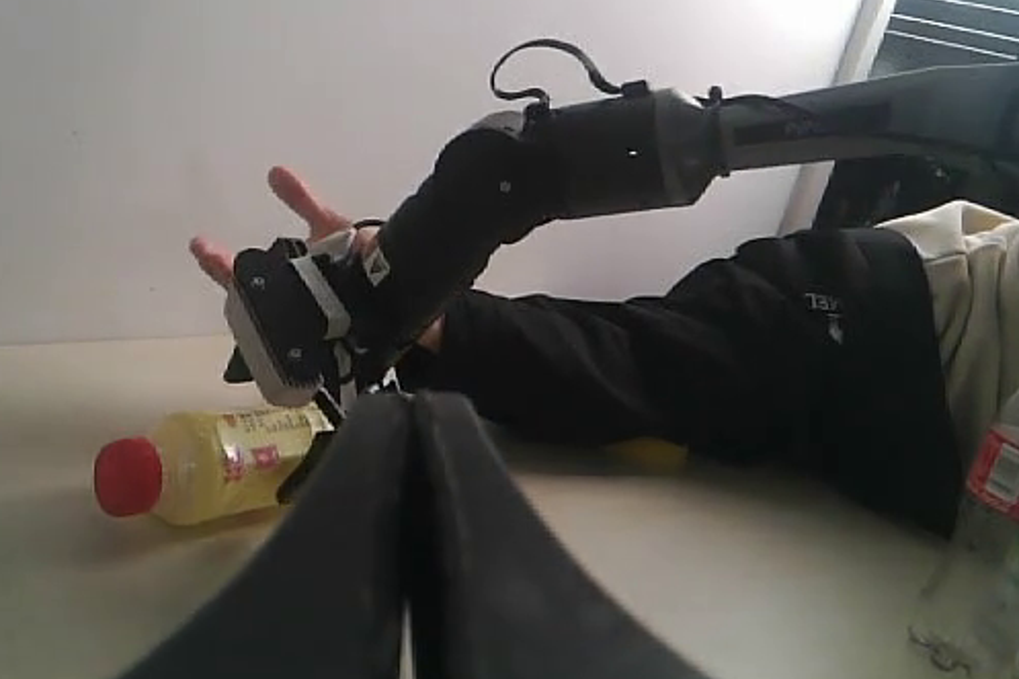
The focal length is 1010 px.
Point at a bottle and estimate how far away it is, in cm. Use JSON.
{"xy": [204, 466], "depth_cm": 55.6}
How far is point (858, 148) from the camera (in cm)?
47.4
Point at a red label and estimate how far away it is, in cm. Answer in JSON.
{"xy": [1015, 481], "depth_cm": 54.8}
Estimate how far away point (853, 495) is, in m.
0.843
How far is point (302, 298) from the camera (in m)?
0.530
